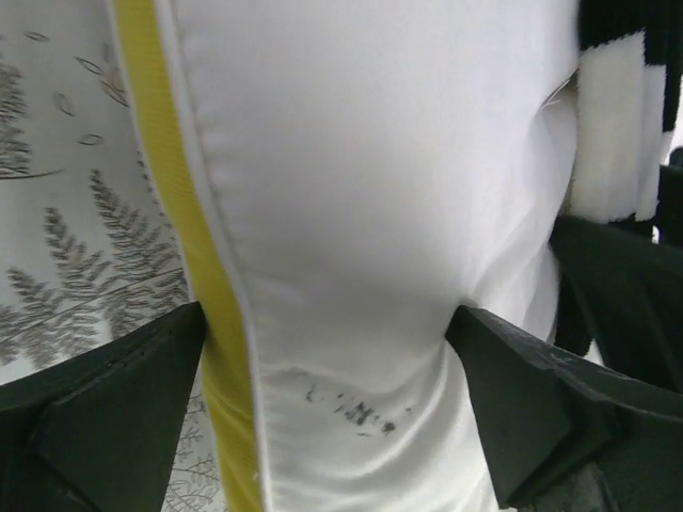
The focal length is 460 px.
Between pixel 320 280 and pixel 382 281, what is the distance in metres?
0.019

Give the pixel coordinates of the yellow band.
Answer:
[173, 192]

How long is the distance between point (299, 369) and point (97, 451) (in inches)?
2.30

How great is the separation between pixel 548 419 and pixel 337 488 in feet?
0.284

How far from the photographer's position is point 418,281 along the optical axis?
13.8cm

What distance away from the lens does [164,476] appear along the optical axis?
11.5 cm

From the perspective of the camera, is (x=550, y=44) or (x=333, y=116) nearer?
(x=333, y=116)

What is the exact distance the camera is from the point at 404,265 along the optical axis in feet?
0.437

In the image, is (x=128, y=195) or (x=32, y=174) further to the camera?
(x=128, y=195)

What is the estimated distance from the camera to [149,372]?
4.15 inches

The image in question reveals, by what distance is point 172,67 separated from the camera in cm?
9.6

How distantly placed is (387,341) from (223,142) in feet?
0.249

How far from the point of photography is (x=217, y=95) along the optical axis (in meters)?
0.100

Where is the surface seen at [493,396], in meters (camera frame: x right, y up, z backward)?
(0.039, -0.036, -0.118)

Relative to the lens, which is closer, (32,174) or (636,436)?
(636,436)

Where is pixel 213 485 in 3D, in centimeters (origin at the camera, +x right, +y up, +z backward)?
(-6.4, -11.5, -22.7)

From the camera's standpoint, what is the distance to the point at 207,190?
10.6 cm

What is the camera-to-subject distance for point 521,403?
0.329 ft
